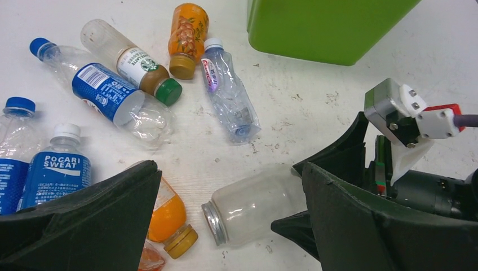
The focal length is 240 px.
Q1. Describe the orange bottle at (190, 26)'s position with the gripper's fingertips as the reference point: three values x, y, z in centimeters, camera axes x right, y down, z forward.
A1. (-6.9, -19.1, 23.0)

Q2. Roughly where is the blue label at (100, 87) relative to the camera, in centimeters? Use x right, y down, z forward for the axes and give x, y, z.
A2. (-18.3, -6.9, 32.4)

